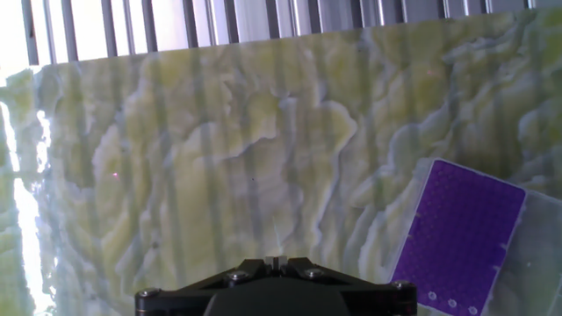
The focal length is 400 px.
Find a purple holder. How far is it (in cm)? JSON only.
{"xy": [451, 258], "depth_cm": 33.2}
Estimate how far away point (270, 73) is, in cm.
38.0
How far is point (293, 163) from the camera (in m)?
0.381
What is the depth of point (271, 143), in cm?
38.2
